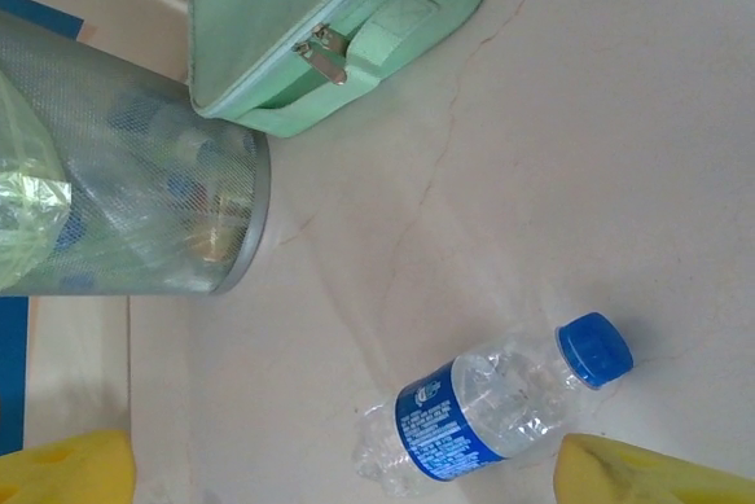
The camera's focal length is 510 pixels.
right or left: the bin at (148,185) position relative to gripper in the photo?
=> left
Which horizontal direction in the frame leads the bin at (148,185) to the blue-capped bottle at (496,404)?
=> right
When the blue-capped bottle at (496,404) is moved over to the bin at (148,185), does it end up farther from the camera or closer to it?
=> farther
